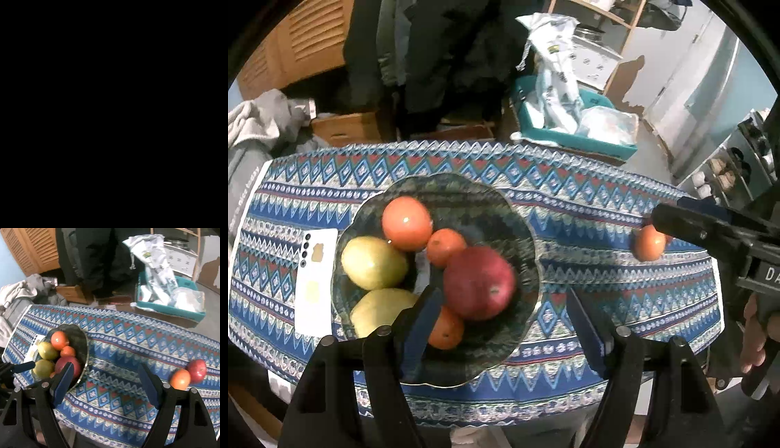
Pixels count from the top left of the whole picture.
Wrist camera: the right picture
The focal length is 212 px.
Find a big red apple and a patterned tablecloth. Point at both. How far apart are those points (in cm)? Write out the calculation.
Big red apple: pixel (480, 282), depth ≈ 18.5 cm
Patterned tablecloth: pixel (590, 206), depth ≈ 34.5 cm
Gap across the image ≈ 19.6 cm
Depth gap = 34.5 − 18.5 = 16.0 cm
Total distance = √(gap across the image² + depth gap²) = √(19.6² + 16.0²) = 25.3 cm
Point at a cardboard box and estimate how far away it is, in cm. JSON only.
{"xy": [345, 129], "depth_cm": 56.0}
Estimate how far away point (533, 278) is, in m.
0.21
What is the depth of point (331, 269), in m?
0.22
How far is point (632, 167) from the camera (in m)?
1.05
